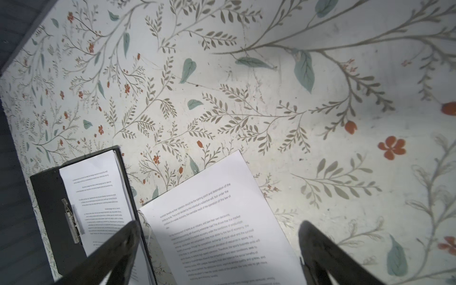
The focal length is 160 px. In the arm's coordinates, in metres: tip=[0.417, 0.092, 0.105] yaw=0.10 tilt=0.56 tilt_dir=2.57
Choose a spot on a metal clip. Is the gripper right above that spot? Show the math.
Metal clip: at (71, 222)
Spot straight below the gripper: (256, 176)
Gap right in the picture ~ -0.411 m
Gap up in the picture ~ -0.159 m
Picture right, in the arm's axes = (cos(yaw), sin(yaw)) = (cos(0.10), sin(0.10)) = (0.995, 0.100)
Picture up, in the arm's axes = (-sin(yaw), cos(yaw)) = (-0.100, 0.995)
Move = gap right * picture right + gap up * picture up = -0.411 * (0.995, 0.100) + (-0.159) * (-0.100, 0.995) = (-0.393, -0.199) m
New position = tip + move = (0.417, 0.092) + (-0.393, -0.199) = (0.024, -0.107) m
Length of the move = sqrt((-0.393)**2 + (-0.199)**2) = 0.441 m
Lined up (within 0.02 m)? 0.441 >= 0.02, so no
